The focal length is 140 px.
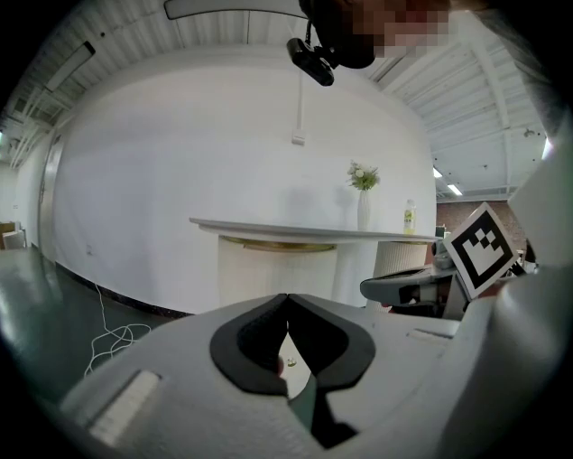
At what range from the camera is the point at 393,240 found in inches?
15.60

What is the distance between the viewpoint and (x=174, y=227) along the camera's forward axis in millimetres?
704

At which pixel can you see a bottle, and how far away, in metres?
(410, 216), 0.627 metres

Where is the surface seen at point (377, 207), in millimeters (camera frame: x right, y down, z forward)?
(749, -183, 995)

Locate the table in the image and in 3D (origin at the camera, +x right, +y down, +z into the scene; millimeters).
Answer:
(305,233), at (28, 6, 202)

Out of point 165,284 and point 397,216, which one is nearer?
point 165,284

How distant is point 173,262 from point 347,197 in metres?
1.26

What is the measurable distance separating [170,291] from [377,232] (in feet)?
3.78

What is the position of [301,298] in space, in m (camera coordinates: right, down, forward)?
(0.012, 0.053, 0.098)

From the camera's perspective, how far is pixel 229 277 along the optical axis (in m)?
0.31

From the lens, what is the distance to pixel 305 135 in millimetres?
803

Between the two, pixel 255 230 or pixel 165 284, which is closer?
pixel 255 230

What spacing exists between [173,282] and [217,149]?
2.949 ft

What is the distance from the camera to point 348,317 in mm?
69

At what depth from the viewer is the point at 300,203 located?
858 mm

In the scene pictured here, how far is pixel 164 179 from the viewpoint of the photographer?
26.35 inches

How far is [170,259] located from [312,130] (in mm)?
1293

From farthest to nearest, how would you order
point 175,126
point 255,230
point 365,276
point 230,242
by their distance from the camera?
point 365,276 > point 175,126 > point 230,242 > point 255,230

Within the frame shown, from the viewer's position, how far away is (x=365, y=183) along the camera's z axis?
0.65 m
